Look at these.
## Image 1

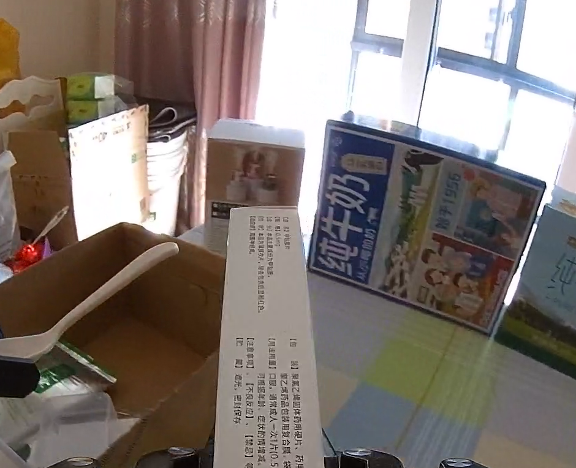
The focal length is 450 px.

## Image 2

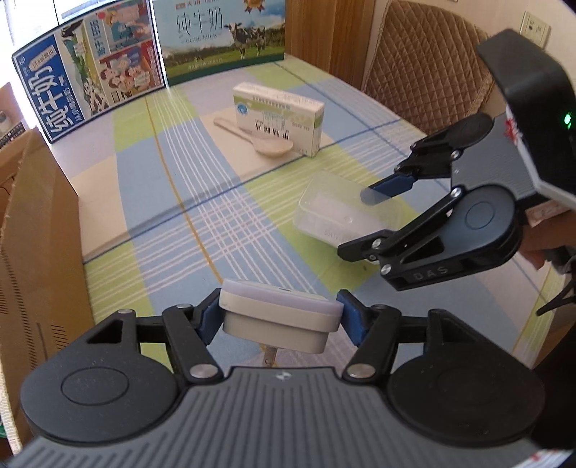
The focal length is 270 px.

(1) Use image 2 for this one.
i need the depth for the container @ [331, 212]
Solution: 221 mm
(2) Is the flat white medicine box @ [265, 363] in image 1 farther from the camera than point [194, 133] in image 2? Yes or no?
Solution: No
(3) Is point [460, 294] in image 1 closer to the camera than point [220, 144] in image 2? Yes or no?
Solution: No
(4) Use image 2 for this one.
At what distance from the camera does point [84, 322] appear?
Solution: 181 mm
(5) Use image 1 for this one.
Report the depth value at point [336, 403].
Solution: 447 mm
